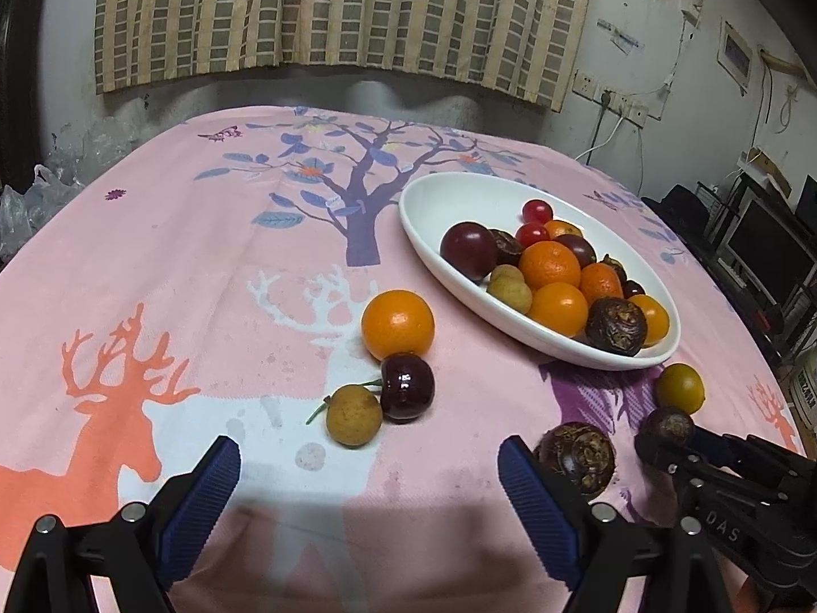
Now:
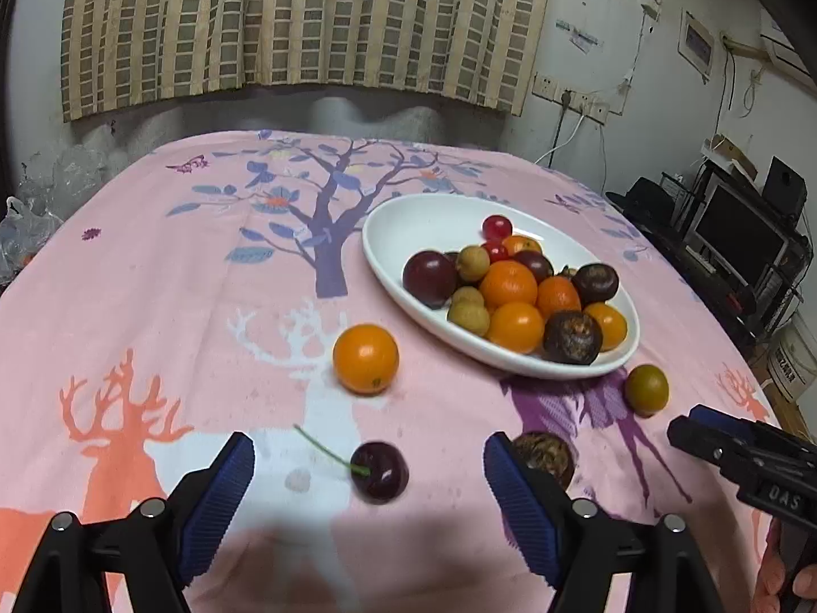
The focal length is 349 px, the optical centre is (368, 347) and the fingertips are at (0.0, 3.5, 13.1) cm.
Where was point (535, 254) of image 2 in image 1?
[578, 239]
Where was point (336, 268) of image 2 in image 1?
[368, 238]
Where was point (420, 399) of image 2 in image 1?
[454, 378]
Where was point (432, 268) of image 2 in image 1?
[473, 240]
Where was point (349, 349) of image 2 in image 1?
[381, 316]
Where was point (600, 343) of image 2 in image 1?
[645, 334]
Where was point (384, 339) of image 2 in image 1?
[420, 308]
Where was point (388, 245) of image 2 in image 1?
[425, 216]
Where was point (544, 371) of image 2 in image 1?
[588, 358]
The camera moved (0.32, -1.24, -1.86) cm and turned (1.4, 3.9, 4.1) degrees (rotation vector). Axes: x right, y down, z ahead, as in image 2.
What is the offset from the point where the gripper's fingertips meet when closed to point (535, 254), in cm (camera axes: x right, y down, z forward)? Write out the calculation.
Same point in image 1: (578, 239)
Lens distortion: too large to triangulate
Estimated depth ≈ 25.5 cm
Right of the camera ≈ 13.7 cm
Down from the camera ≈ -7.6 cm
Offset = (right, down, depth) - fingertips = (13.7, -7.6, 25.5) - (0.0, 3.5, 13.1) = (13.7, -11.1, 12.4) cm
Between the fingers? no
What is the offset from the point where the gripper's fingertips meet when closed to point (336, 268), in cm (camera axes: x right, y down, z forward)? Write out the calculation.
Same point in image 1: (368, 238)
Lens distortion: too large to triangulate
Estimated depth ≈ 28.2 cm
Right of the camera = (x - centre x) · depth / focal length = (336 - 368) · 28.2 / 349 = -2.6 cm
Down from the camera = (y - centre y) · depth / focal length = (268 - 347) · 28.2 / 349 = -6.4 cm
Offset = (right, down, depth) - fingertips = (-2.6, -6.4, 28.2) - (0.0, 3.5, 13.1) = (-2.6, -9.9, 15.1) cm
Between the fingers? no
